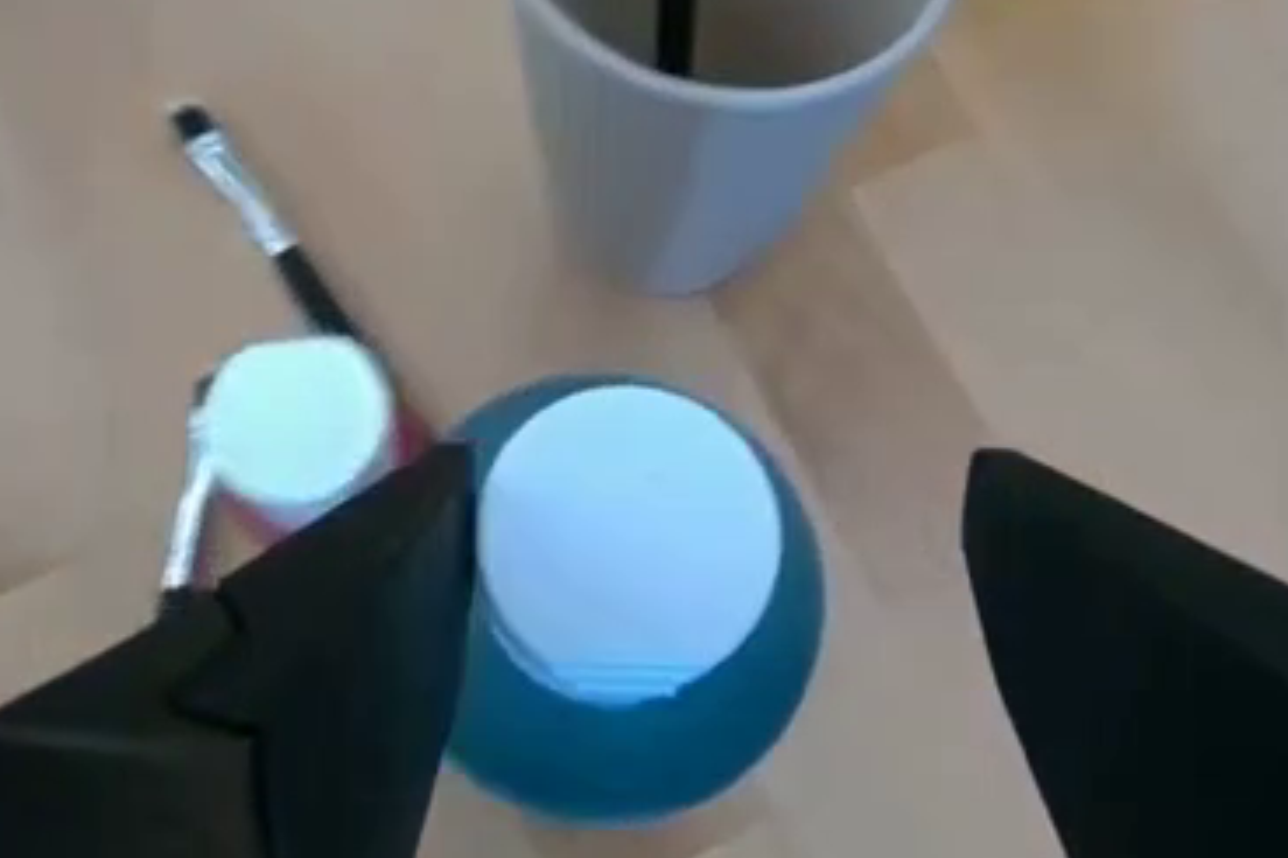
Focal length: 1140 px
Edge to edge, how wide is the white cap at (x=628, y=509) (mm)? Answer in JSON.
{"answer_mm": 26}

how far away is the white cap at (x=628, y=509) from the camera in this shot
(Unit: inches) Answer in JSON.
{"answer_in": 3.9}

